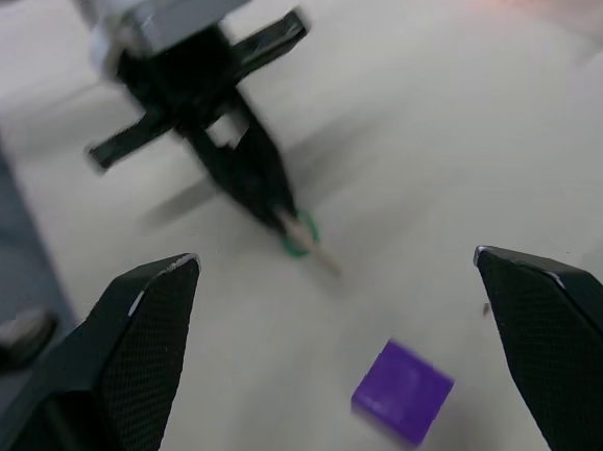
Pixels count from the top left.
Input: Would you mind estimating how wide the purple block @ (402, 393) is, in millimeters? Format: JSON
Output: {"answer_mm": 28}
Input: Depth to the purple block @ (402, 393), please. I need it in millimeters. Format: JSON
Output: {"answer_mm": 151}
